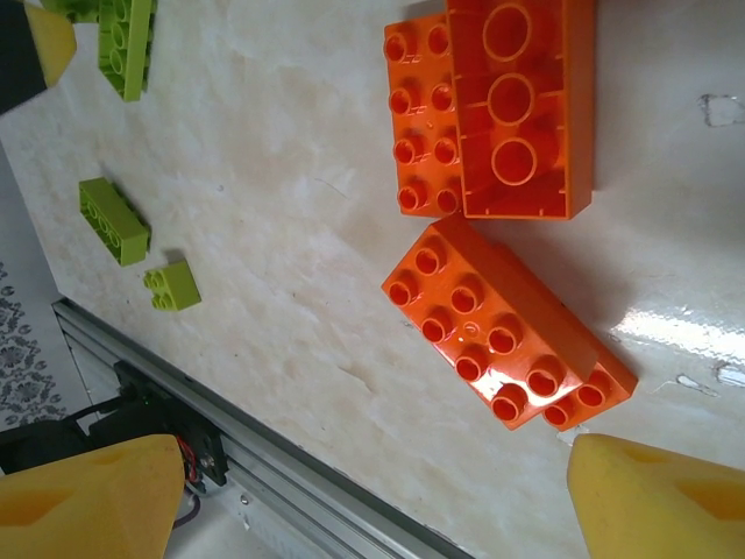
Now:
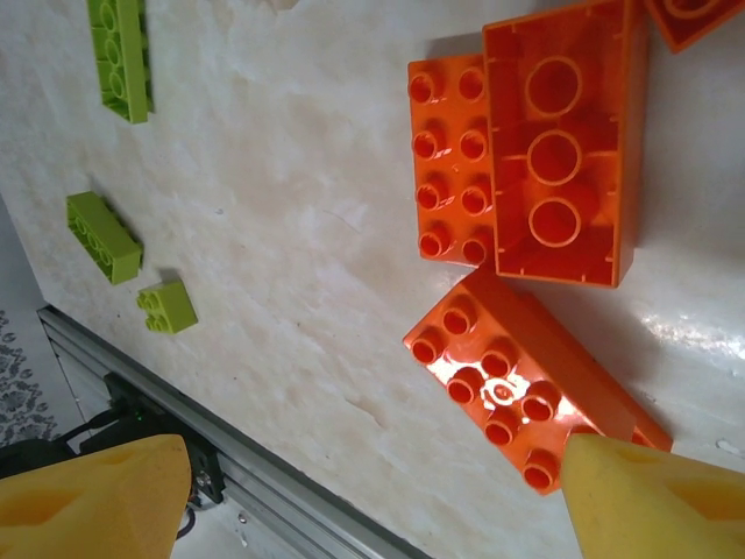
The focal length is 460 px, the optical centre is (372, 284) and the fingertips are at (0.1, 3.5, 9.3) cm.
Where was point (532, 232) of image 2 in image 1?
[495, 173]
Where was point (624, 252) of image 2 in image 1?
[578, 188]
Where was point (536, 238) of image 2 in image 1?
[498, 178]
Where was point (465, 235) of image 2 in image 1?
[438, 187]
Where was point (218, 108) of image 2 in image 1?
[218, 87]
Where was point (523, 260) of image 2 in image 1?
[489, 203]
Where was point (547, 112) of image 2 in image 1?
[502, 56]
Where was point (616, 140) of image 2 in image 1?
[562, 76]
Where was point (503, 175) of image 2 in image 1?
[467, 121]
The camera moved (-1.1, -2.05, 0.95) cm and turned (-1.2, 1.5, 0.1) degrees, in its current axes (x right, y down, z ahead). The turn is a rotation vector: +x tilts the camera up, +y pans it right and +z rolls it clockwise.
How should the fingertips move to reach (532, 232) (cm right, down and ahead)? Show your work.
Same point in image 1: (495, 173)
Lens distortion: small
Corrected for the turn = (495, 173) rotated by (1.2, -1.5, -0.1) degrees = (483, 163)
Parallax in y = 163 - 232 = -69 px
Pixels from centre = 163 - 284 = -121 px
Depth = (focal length * move down - pixels from centre * move ahead) / parallax = (460 * (-2.05) - (-121) * 0.95) / (-69) = (-943 - (-114.95)) / (-69) = -828.05 / (-69) = 12.0 cm
Right of the camera = (x - centre x) * depth / focal length = (532 - 372) * 12.0 / 460 = 4.2 cm
Down from the camera = (y - centre y) * depth / focal length = (232 - 284) * 12.0 / 460 = -1.4 cm
From the fingertips = (right, down, depth) - fingertips = (4.2, -1.4, 12.0) - (0.1, 3.5, 9.3) = (4.1, -4.9, 2.7) cm
If I closed now, would that point be between the fingertips? no
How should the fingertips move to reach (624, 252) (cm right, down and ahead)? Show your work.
Same point in image 1: (578, 188)
Lens distortion: small
Corrected for the turn = (578, 188) rotated by (1.2, -1.5, -0.1) degrees = (564, 179)
Parallax in y = 179 - 252 = -73 px
Pixels from centre = 179 - 284 = -105 px
Depth = (focal length * move down - pixels from centre * move ahead) / parallax = (460 * (-2.05) - (-105) * 0.95) / (-73) = (-943 - (-99.75)) / (-73) = -843.25 / (-73) = 11.6 cm
Right of the camera = (x - centre x) * depth / focal length = (624 - 372) * 11.6 / 460 = 6.4 cm
Down from the camera = (y - centre y) * depth / focal length = (252 - 284) * 11.6 / 460 = -0.8 cm
From the fingertips = (right, down, depth) - fingertips = (6.4, -0.8, 11.6) - (0.1, 3.5, 9.3) = (6.3, -4.3, 2.3) cm
If I closed now, would that point be between the fingertips? no
